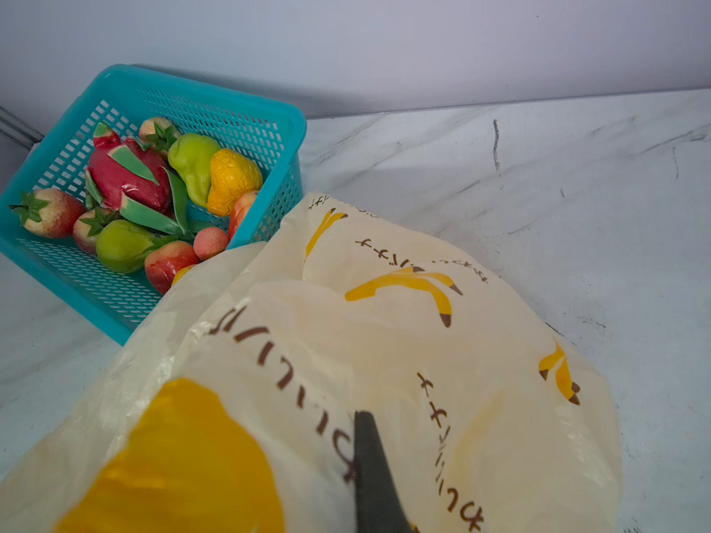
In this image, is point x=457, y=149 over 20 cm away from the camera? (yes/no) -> Yes.
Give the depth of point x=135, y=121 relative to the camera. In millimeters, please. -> ~440 mm.
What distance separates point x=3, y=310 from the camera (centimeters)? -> ~44.1 cm.
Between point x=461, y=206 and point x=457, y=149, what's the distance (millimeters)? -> ~76 mm.
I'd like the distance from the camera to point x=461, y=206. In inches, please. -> ~13.6 in.
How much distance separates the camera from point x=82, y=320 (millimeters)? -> ~404 mm.
